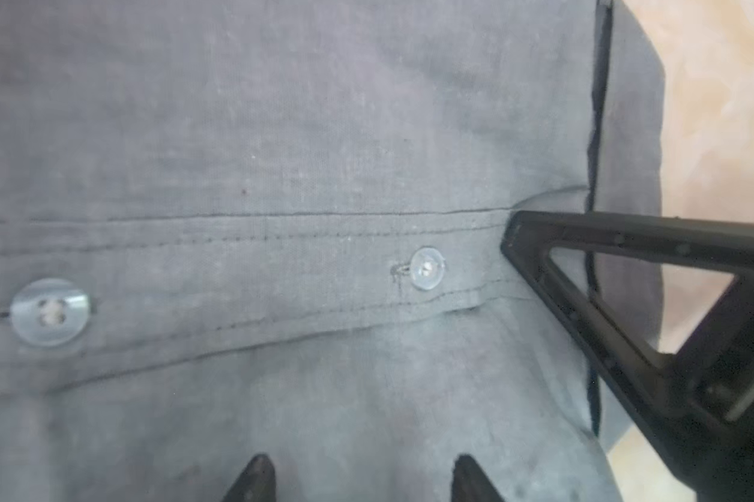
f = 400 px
[request] In image coordinates, must the white button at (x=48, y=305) move up or down to reach the gray shirt at (x=185, y=101)?
A) down
B) up
[reply] B
[request] If the robot picked up the gray shirt at (x=185, y=101), would it need to carry it left or right to reach the white button?
A) left
B) right
[reply] A
